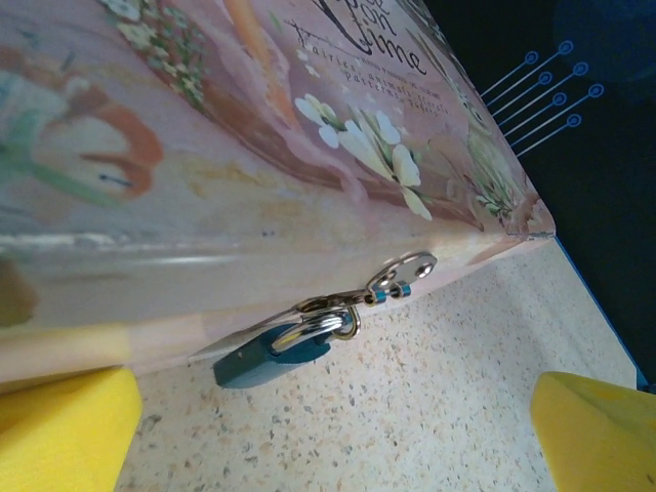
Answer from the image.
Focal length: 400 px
Question: Which way is the padlock seen at (x=262, y=357), left or right of the gripper jaws? Answer in a sentence.
Answer: With the gripper as reference, the padlock seen at (x=262, y=357) sits to the left.

Question: Tell me whether the pink box seen at (x=256, y=155) sits left of the fingers. (yes/no)
Answer: yes

Question: Along the line the hand is pointing, how far ahead of the fingertips does the padlock seen at (x=262, y=357) lie? Answer in a sentence.
Answer: The remaining forward travel before the fingers are even with the padlock seen at (x=262, y=357) is 0.007 m.

Question: As viewed from the wrist camera, by how much is the padlock seen at (x=262, y=357) above or below the gripper's line? Answer in a sentence.
Answer: The TCP, moving up or down in the tool frame to center on the padlock seen at (x=262, y=357), needs to go 0.004 m up.

Question: fingertips to the silver hasp seen at (x=404, y=272) under 0.015 m? (yes/no)
Answer: no

Question: vertical distance from gripper axis to the pink box seen at (x=256, y=155) (end-effector frame)? Answer in a sentence.
Answer: For the arm to point straight at the pink box seen at (x=256, y=155), its up/down shift in the gripper's own frame is 0.058 m up.

